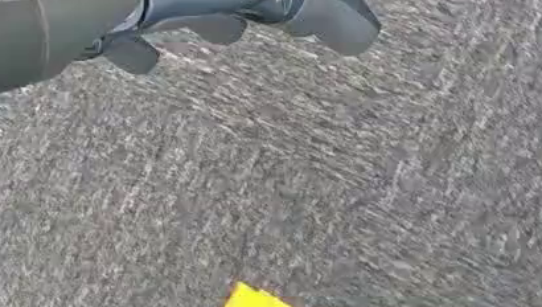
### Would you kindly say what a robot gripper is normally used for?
Grasping and moving objects.

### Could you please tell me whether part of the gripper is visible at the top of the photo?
Yes, it is.

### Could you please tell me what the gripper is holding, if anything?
Nothing that can be seen.

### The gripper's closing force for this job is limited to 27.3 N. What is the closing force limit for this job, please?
27.3 N

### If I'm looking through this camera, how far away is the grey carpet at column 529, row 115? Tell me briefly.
The z-distance from the camera to the grey carpet at column 529, row 115 is 50.0 cm.

